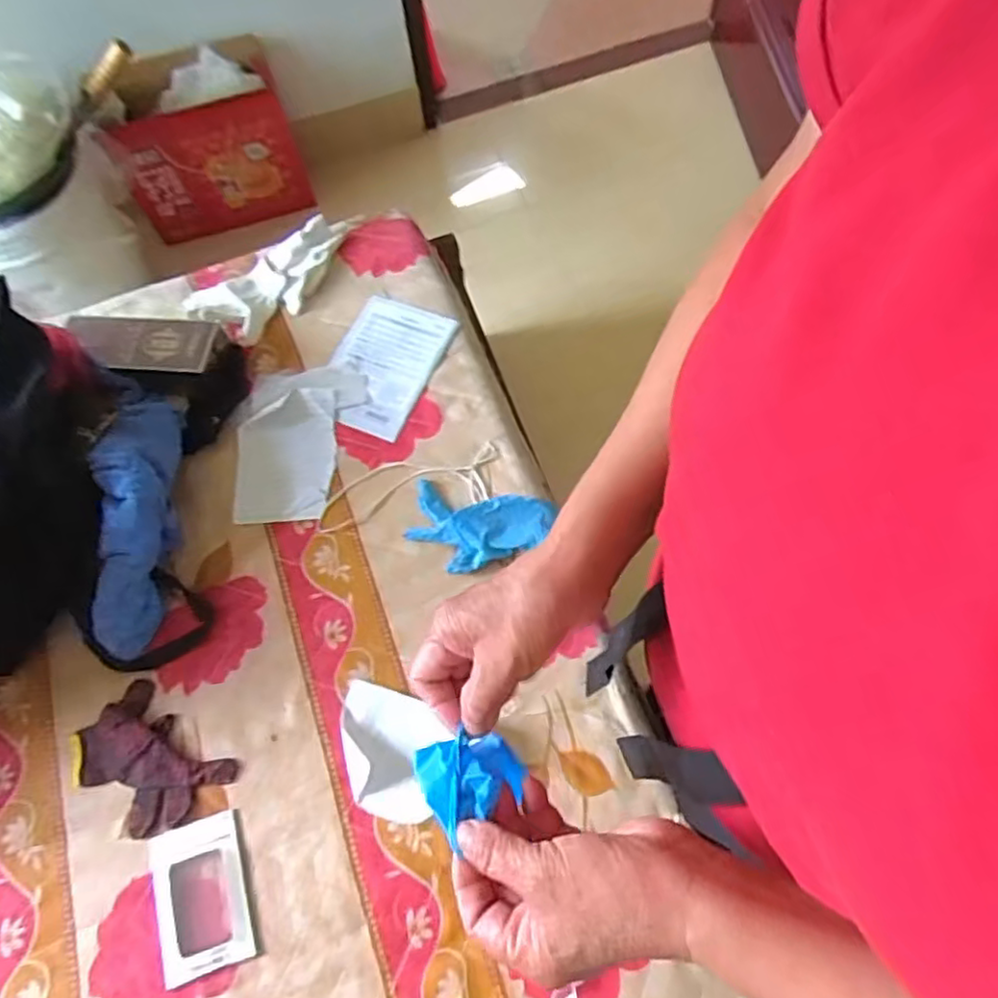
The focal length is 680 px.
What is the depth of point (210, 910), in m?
0.690
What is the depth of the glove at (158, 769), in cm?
75.0
